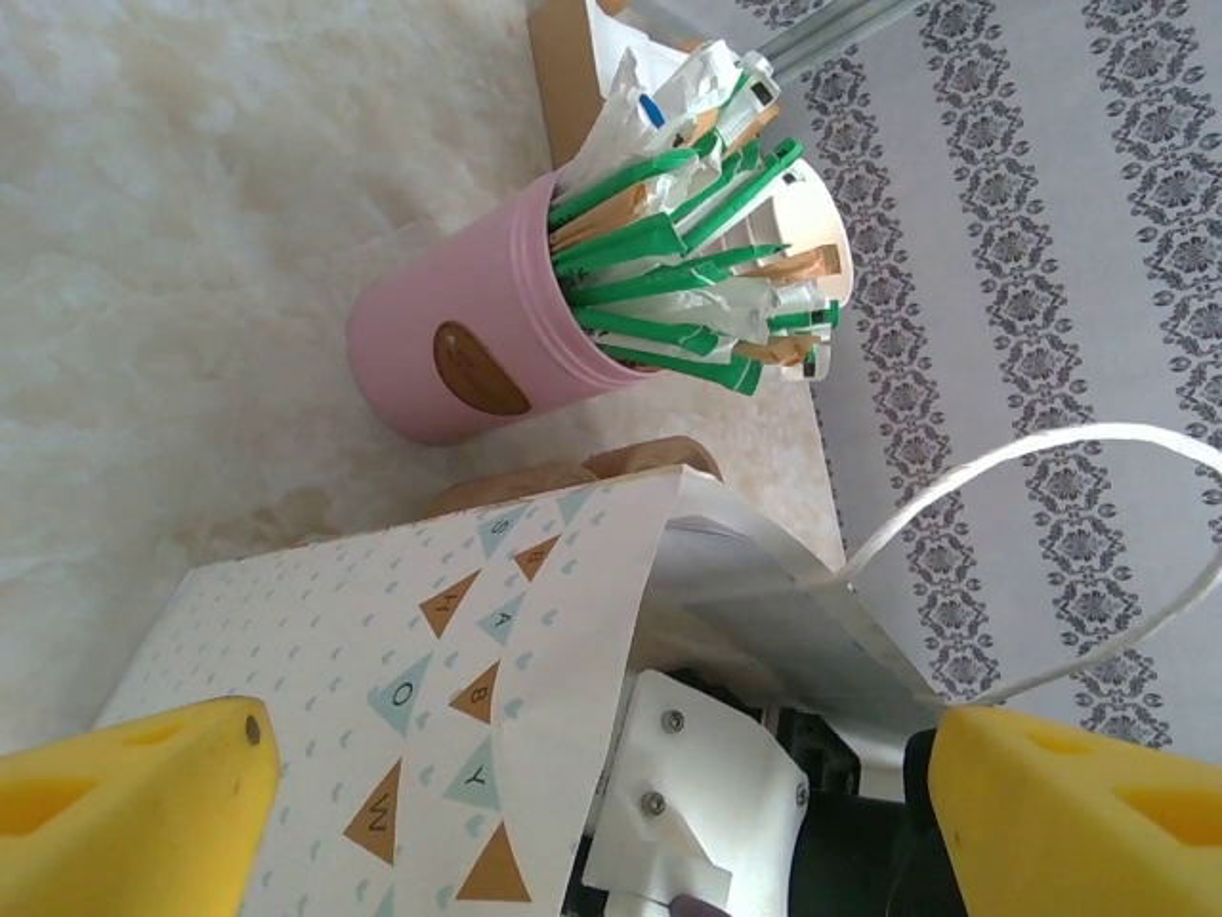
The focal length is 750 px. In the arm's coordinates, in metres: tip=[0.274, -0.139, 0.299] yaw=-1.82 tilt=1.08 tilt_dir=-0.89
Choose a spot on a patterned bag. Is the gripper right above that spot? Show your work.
Patterned bag: pixel (382, 669)
Going straight down, the gripper lands at: (31, 722)
Offset right in the picture ≈ 0.025 m
Offset up in the picture ≈ 0.014 m
Picture right, in the arm's axes = (cos(yaw), sin(yaw)) = (cos(-1.82), sin(-1.82)) = (-0.247, -0.969)
Picture up, in the arm's axes = (-sin(yaw), cos(yaw)) = (0.969, -0.247)
Move = offset right × picture right + offset up × picture up = 0.025 × (-0.247, -0.969) + 0.014 × (0.969, -0.247) = (0.007, -0.028) m
Target = tip + move = (0.274, -0.139) + (0.007, -0.028) = (0.281, -0.167) m
Length of the move = √(0.007² + (-0.028)²) = 0.029 m
Lined up (within 0.02 m)? 0.029 ≥ 0.02, so no
